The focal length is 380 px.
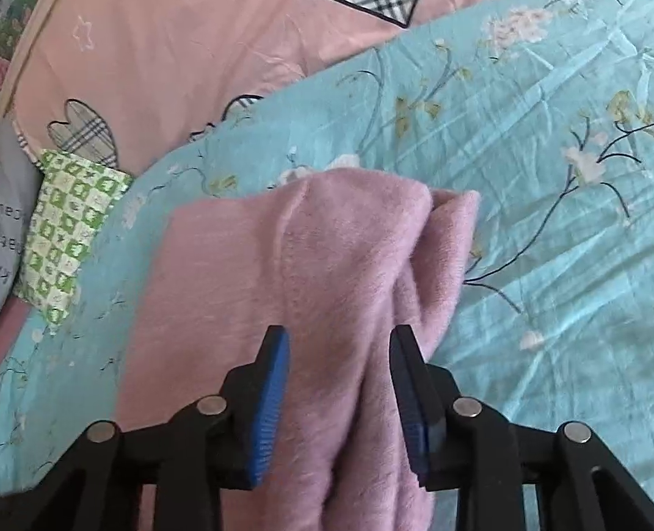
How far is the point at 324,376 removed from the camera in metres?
0.161

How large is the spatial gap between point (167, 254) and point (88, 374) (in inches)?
10.82

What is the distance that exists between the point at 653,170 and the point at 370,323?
179mm

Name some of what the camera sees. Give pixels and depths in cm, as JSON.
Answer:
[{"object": "green checked cloth", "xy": [66, 227], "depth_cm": 62.2}]

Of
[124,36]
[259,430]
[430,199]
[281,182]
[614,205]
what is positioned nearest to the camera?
[259,430]

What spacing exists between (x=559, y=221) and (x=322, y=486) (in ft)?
0.581

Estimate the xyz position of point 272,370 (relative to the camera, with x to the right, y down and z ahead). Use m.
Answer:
(-0.015, 0.029, 0.099)

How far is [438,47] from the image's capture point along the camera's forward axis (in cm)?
30.0

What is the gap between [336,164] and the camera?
0.328m

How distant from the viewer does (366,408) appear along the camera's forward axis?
0.150m

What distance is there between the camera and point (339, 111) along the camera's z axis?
1.149ft

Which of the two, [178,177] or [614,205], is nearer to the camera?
[614,205]

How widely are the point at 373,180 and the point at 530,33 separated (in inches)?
7.87

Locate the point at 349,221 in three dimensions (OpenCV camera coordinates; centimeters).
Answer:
(1.3, -2.5, 21.8)

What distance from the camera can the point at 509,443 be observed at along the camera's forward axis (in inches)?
2.57

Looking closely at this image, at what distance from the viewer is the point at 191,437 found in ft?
0.229

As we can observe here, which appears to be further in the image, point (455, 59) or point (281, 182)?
point (281, 182)

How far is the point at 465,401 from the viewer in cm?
8.1
